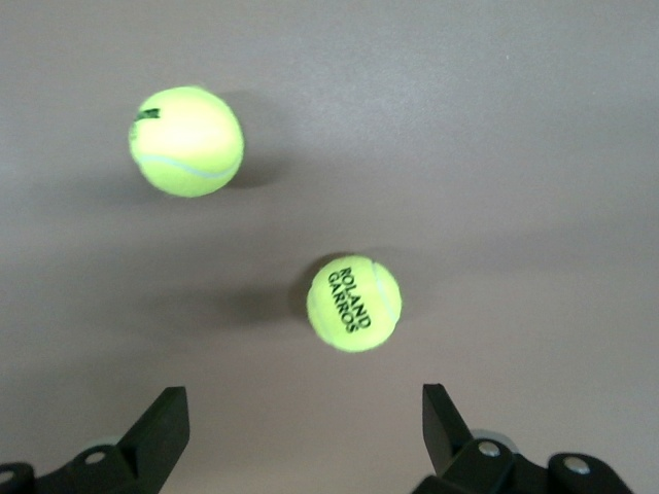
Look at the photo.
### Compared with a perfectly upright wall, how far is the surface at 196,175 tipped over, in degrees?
57°

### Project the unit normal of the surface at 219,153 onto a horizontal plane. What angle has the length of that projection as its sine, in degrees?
40°

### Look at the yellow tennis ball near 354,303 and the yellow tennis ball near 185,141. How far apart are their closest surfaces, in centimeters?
8.7 cm

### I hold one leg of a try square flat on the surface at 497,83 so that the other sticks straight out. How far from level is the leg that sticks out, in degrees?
90°

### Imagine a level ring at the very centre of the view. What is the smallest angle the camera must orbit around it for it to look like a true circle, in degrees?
16°

